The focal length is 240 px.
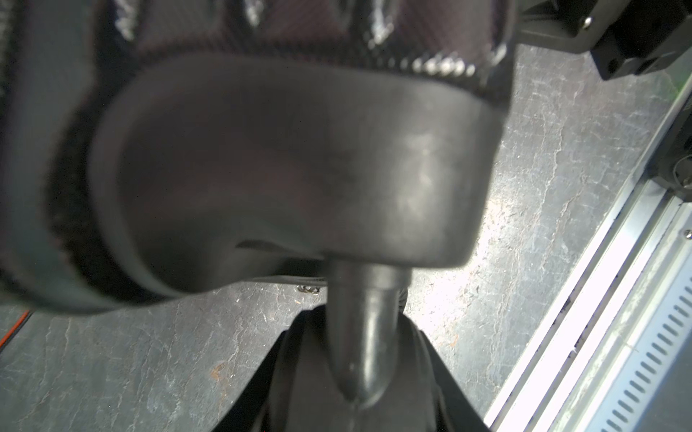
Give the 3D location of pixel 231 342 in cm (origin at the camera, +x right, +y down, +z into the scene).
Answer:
(-12.7, 13.4, 26.2)

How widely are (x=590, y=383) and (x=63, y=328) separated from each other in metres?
0.571

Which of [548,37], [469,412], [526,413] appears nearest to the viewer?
[469,412]

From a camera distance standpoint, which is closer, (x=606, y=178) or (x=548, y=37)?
(x=548, y=37)

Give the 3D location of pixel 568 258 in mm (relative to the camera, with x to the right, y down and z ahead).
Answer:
(240, 49, 262)

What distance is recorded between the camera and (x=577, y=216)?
265mm

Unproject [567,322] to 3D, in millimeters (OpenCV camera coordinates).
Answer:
(236, 113, 259)

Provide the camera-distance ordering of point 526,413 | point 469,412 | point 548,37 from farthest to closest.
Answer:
point 526,413
point 548,37
point 469,412

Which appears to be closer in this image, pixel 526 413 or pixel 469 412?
pixel 469 412

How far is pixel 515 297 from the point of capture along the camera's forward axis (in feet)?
0.857

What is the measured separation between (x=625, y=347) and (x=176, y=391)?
0.482m

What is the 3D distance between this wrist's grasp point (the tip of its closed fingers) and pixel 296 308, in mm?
184

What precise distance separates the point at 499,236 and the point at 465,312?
0.283 feet

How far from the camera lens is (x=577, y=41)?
6.33 inches

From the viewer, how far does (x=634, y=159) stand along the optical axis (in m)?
0.266

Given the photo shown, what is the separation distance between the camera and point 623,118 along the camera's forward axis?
0.270 meters

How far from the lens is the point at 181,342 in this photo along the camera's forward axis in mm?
262

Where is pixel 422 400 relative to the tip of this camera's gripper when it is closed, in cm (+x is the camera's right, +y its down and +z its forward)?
(1.8, -0.7, -3.6)

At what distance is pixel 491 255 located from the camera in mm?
264

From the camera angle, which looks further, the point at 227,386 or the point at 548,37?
the point at 227,386

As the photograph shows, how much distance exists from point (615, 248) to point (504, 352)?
0.161m

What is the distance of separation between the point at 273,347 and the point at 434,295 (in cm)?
22.2

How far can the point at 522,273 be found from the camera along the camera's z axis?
0.262m

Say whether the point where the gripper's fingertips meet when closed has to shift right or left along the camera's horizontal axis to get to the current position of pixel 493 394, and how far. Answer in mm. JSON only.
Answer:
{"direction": "right", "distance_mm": 154}

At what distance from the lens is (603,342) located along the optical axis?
25.7cm

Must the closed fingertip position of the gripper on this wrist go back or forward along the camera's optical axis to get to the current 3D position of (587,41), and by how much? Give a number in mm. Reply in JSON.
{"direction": "forward", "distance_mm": 65}

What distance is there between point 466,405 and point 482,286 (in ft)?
0.771
